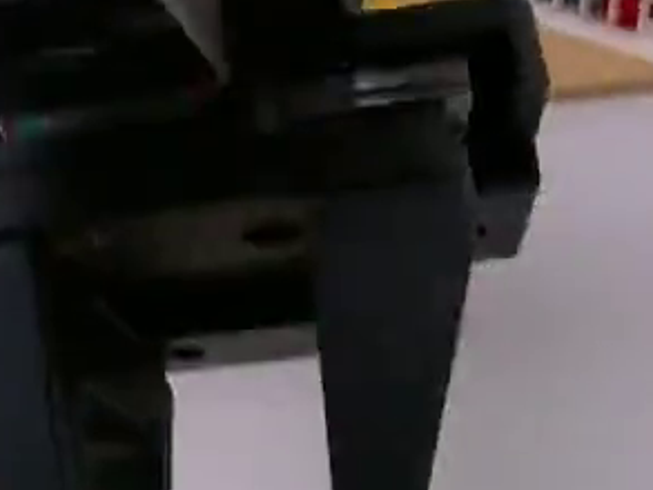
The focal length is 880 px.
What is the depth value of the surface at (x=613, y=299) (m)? 0.384 meters.
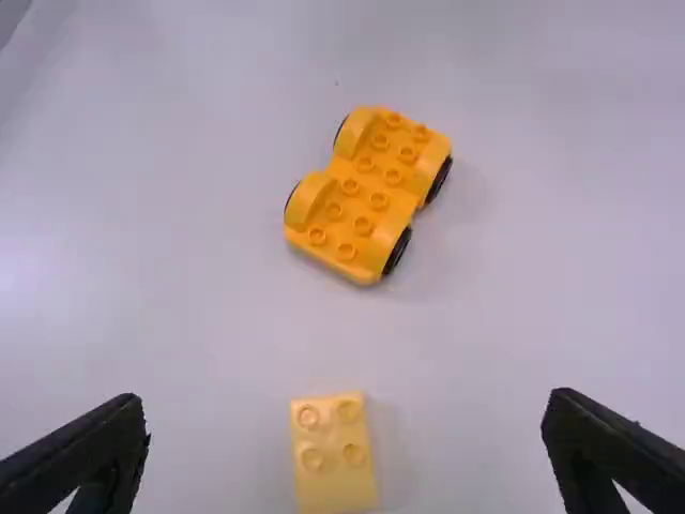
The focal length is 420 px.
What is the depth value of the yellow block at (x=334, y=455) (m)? 0.174 meters.
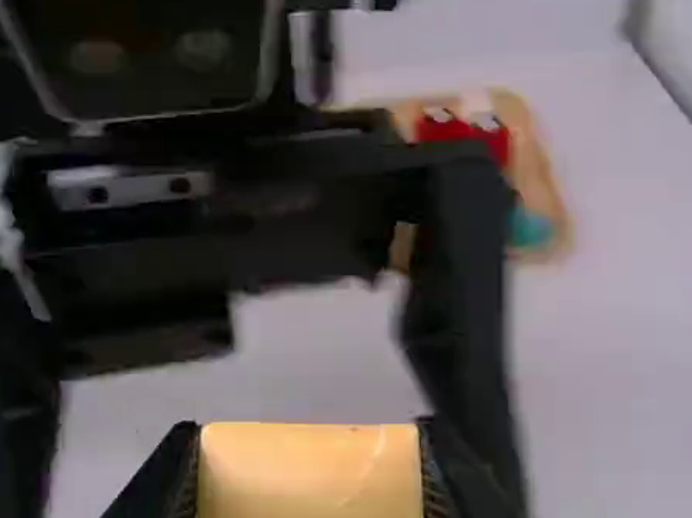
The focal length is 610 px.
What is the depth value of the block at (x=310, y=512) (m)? 0.084 meters.
